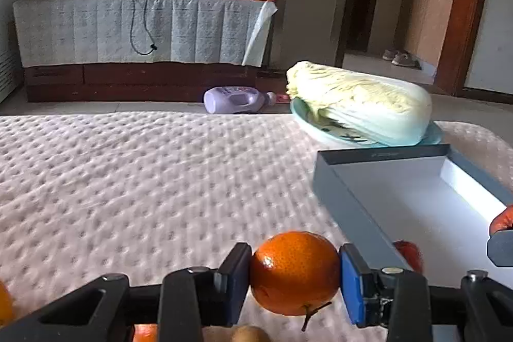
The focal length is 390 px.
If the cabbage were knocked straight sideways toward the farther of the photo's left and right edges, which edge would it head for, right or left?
left

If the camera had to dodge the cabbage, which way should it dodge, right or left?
left

